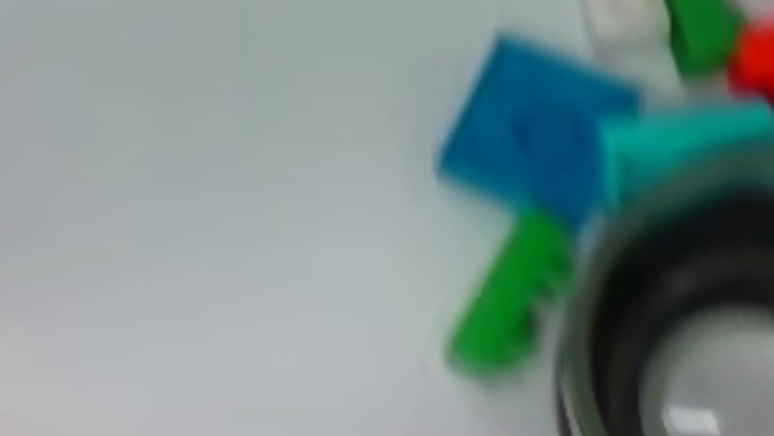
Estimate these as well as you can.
Would a 30 mm slot accommodate the green block seen at 531,273 widthwise?
yes
What would the green block seen at 531,273 measure tip to tip in mm? Leave out the unit.
33
